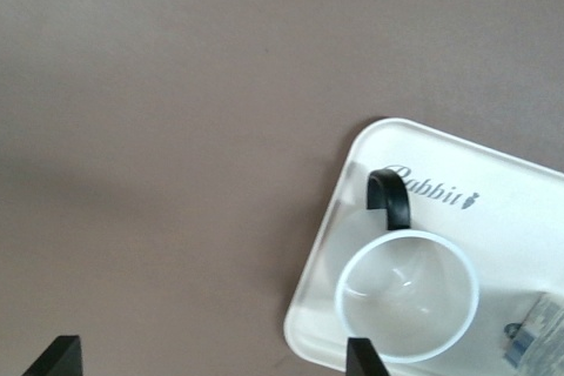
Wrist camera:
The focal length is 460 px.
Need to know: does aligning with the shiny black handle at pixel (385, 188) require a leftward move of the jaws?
no

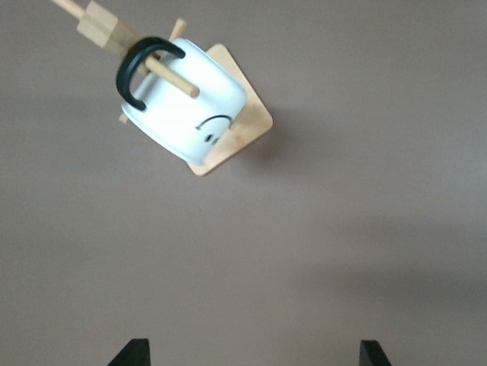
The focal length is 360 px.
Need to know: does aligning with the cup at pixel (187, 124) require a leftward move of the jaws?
yes

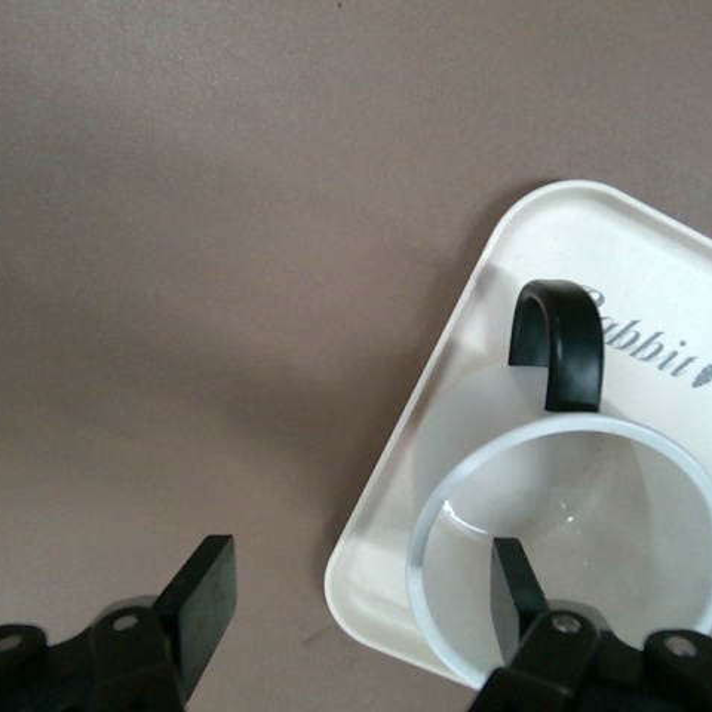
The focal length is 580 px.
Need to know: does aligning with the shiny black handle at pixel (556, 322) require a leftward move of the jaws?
no

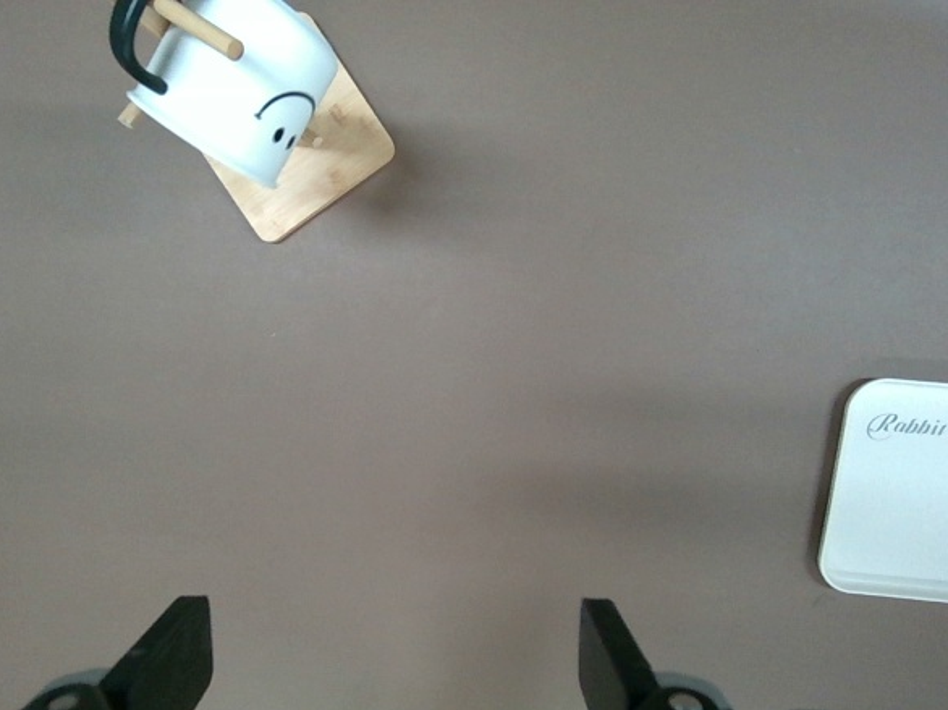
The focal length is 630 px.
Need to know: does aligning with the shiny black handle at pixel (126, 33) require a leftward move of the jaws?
yes

